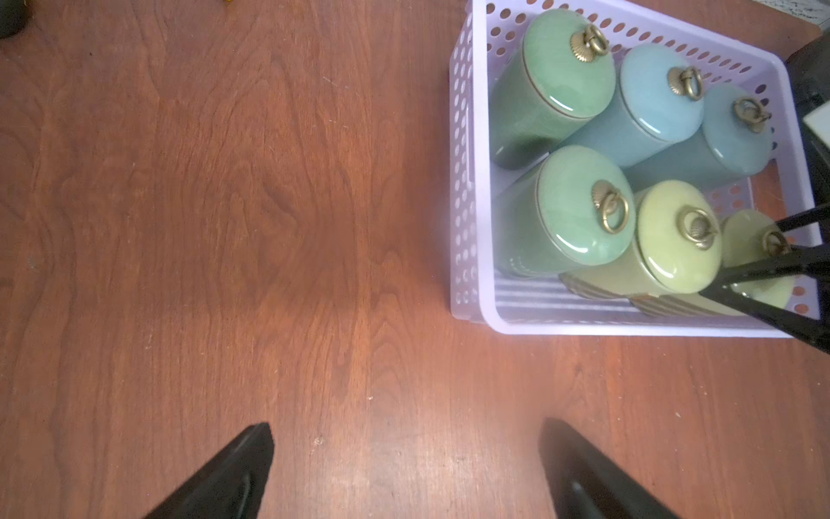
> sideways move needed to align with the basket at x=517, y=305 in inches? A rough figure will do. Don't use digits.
four inches to the right
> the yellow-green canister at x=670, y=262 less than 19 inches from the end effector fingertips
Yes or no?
yes
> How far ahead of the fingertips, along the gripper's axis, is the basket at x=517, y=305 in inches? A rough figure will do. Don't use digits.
six inches
